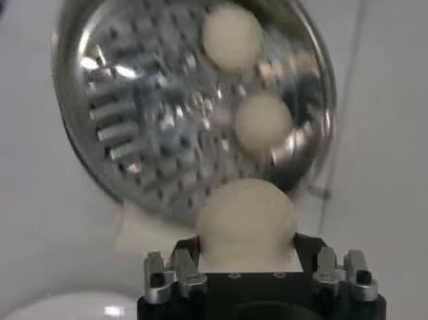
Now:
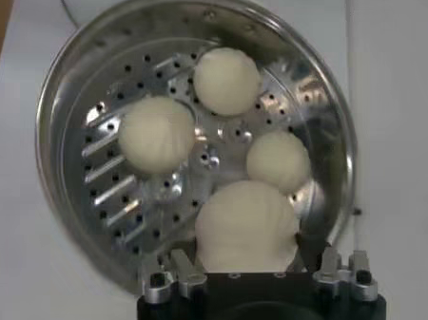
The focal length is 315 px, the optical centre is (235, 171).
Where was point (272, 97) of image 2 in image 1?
[271, 64]
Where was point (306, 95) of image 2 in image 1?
[301, 69]
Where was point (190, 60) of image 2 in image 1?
[203, 9]
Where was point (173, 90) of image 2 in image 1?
[183, 36]
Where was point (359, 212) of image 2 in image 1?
[328, 195]
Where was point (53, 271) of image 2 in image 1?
[38, 180]
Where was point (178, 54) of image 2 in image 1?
[192, 1]
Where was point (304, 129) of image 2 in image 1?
[293, 100]
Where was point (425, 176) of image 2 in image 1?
[394, 177]
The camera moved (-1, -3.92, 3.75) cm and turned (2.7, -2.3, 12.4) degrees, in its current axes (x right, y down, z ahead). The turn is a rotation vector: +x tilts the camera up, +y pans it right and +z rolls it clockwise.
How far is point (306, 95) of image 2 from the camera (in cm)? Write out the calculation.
Same point in image 1: (301, 69)
Lens distortion: small
With the camera's turn undone = (301, 69) rotated by (-2.7, 2.3, -12.4) degrees = (291, 71)
Parallax in y = 71 - 95 = -24 px
Pixels from centre = 71 - 171 = -100 px
Depth = (focal length * move down - pixels from centre * move ahead) / parallax = (315 * (-3.92) - (-100) * 3.75) / (-24) = (-1234.8 - (-375)) / (-24) = -859.8 / (-24) = 35.8 cm
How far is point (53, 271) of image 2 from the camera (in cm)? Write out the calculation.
Same point in image 1: (38, 180)
Lens distortion: small
With the camera's turn undone = (38, 180) rotated by (-2.7, 2.3, -12.4) degrees = (62, 234)
Parallax in y = 234 - 271 = -37 px
Pixels from centre = 234 - 171 = 63 px
Depth = (focal length * move down - pixels from centre * move ahead) / parallax = (315 * (-3.92) - 63 * 3.75) / (-37) = (-1234.8 - 236.25) / (-37) = -1471.05 / (-37) = 39.8 cm
